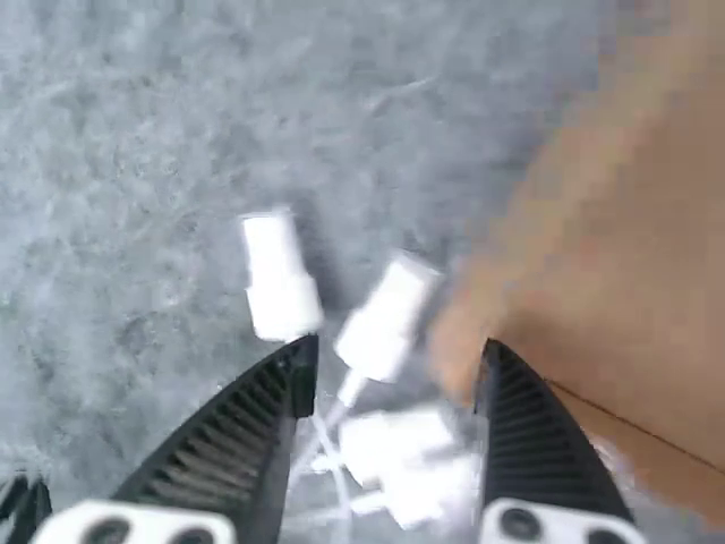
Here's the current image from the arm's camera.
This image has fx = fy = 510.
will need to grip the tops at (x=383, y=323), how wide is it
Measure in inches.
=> 0.8 in
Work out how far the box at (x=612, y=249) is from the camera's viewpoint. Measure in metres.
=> 0.186 m
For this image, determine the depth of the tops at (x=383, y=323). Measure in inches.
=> 7.3 in
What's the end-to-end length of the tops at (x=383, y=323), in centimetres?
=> 4.8 cm
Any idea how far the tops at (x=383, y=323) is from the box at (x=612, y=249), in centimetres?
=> 8.7 cm
